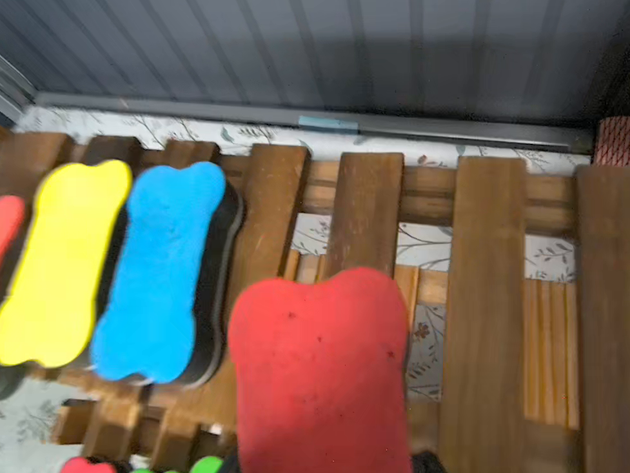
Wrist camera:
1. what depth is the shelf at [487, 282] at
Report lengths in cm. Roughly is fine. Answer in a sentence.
The shelf at [487, 282] sits 14cm from the camera.
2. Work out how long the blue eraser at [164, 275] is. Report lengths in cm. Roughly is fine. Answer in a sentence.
In real life, the blue eraser at [164, 275] is about 7cm long.
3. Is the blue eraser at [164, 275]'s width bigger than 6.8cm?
no
